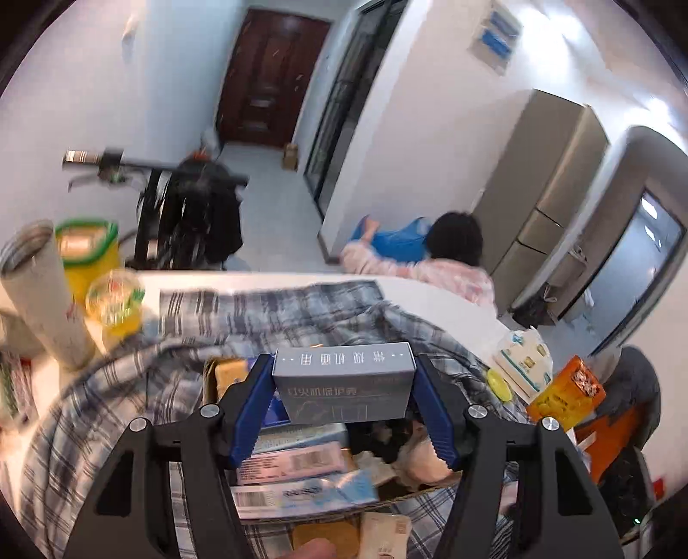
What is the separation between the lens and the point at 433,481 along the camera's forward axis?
0.16 meters

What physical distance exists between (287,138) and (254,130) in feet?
1.68

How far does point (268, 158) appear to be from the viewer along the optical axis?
312.5 cm

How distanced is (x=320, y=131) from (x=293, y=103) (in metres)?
1.15

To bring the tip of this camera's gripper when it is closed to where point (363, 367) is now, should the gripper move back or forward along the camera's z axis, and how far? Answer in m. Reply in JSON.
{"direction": "back", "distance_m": 0.022}

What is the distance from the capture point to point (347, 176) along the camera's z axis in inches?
60.36

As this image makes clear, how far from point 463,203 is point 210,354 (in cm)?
186.3

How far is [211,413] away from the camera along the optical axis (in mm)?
72

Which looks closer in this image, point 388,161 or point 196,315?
point 196,315

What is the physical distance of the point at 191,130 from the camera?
1.91 metres

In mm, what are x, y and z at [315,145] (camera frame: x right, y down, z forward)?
(-309, -1610, 2621)

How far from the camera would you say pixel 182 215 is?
2.940ft

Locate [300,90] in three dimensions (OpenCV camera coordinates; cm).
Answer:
(-60.0, -279.7, 289.3)

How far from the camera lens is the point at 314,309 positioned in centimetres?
40.6

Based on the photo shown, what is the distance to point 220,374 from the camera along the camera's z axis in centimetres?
17.2

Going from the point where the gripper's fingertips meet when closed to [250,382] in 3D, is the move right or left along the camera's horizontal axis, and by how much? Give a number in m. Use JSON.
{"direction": "left", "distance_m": 0.036}

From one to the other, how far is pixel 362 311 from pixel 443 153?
1395mm

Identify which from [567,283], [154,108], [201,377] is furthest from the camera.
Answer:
[567,283]

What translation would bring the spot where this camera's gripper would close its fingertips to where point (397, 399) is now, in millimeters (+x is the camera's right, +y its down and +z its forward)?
(25, 16, -18)

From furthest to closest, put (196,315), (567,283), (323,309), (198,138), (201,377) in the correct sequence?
(198,138)
(567,283)
(323,309)
(196,315)
(201,377)

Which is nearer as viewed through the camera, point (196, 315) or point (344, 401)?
point (344, 401)

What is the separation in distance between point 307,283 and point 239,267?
3.880ft

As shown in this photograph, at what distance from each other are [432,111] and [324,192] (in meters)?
1.41

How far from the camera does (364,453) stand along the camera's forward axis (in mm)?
182

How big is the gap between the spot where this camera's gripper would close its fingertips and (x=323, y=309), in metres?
0.28

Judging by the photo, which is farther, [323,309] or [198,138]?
[198,138]

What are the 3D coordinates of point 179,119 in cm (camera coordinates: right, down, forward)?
(-128.7, -134.7, 145.1)
